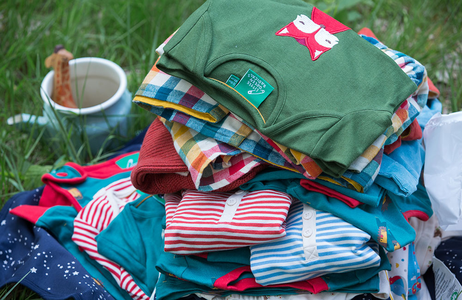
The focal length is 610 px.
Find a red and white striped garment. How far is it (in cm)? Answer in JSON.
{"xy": [223, 219], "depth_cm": 84.1}
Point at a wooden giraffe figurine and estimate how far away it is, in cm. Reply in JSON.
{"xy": [61, 76], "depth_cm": 119.0}
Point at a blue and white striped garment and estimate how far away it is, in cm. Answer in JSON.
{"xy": [313, 249], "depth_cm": 81.5}
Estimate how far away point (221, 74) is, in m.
0.822
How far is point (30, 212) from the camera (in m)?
1.022
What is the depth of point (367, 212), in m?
0.841
